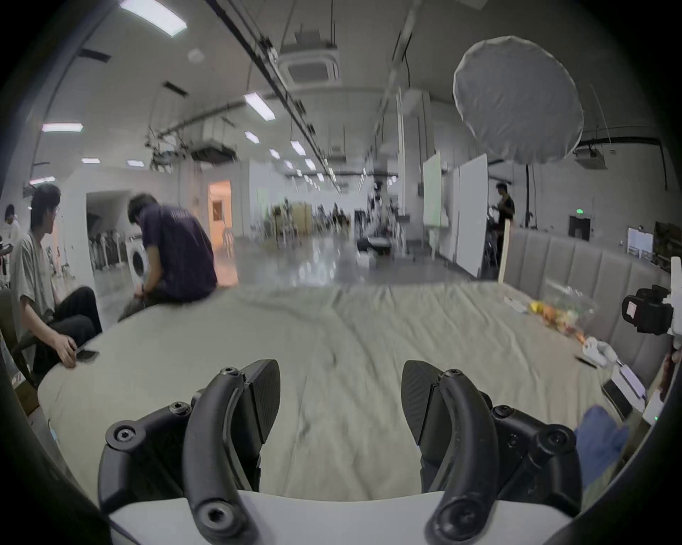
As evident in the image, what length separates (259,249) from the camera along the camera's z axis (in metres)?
5.04

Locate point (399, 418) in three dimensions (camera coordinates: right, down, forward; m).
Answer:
(0.111, 0.277, 0.311)

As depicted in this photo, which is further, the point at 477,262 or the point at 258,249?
the point at 258,249

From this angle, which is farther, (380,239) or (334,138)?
(334,138)

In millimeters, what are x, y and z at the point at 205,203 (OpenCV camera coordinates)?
(-4984, -2560, 6031)

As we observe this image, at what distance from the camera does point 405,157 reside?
16.686 ft

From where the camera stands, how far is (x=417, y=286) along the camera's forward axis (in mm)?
1008

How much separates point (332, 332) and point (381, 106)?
6.84m

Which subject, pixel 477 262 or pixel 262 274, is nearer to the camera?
pixel 477 262

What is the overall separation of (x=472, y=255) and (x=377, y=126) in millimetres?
5831

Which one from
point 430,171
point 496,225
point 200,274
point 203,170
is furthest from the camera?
point 203,170

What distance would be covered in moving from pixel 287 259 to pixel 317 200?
12.543ft

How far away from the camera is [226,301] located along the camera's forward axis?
2.726ft

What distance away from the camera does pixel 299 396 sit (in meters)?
0.37

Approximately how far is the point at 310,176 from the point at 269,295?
697.5 cm

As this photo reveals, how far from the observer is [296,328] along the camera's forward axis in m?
0.64

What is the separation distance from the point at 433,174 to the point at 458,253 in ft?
5.81

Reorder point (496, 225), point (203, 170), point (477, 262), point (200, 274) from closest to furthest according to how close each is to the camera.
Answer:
point (200, 274) < point (477, 262) < point (496, 225) < point (203, 170)

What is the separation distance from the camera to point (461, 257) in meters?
3.04

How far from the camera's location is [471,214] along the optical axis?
2.61 m

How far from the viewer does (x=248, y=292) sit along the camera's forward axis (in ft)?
3.08

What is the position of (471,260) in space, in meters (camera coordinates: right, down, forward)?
(1.995, -0.195, 2.681)

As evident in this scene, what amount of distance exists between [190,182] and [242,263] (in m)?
4.74
